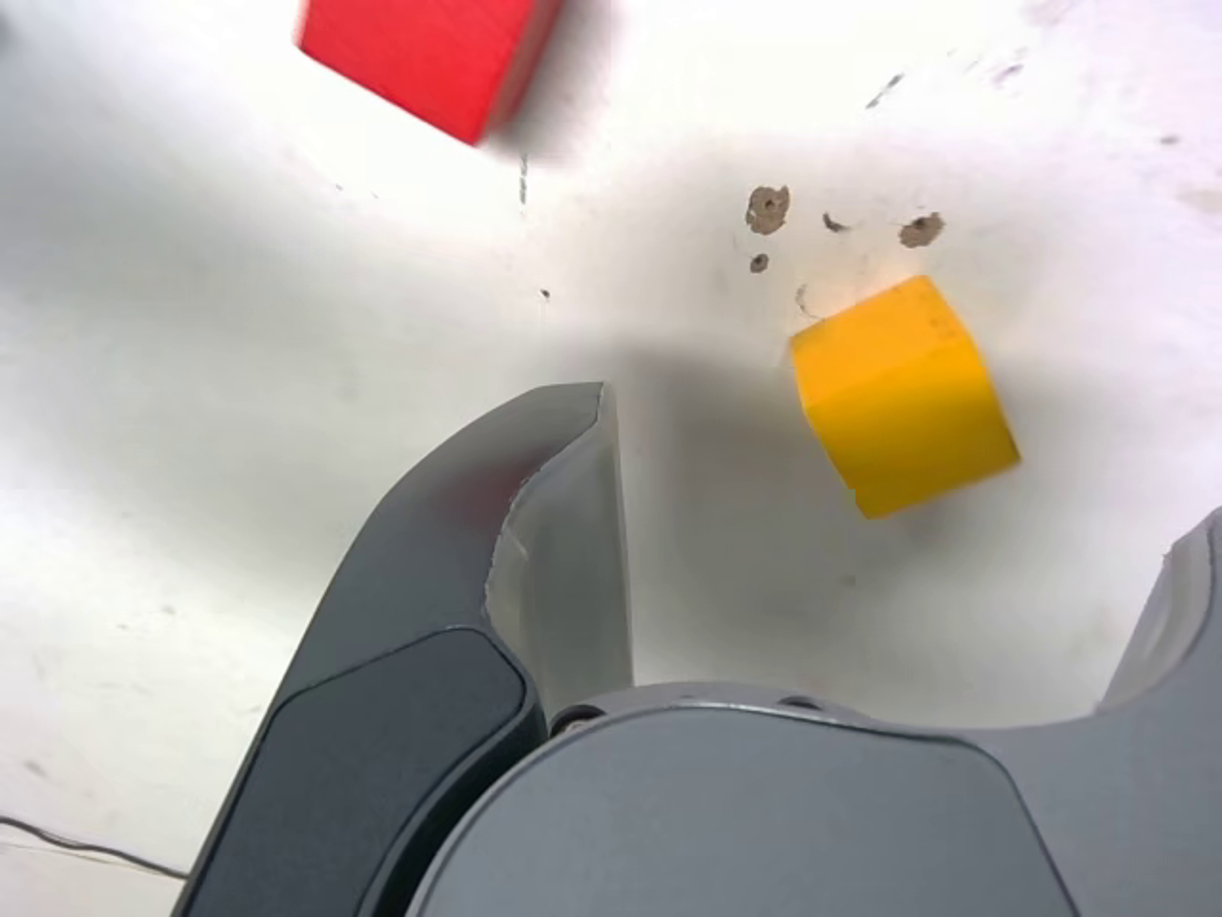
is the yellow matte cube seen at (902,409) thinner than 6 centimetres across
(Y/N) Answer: Y
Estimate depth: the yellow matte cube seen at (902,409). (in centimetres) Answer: Around 17.4 centimetres.
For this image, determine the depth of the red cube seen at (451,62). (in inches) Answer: About 5.7 inches from the camera.
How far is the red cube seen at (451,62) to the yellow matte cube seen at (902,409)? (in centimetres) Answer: Estimated: 12.3 centimetres.
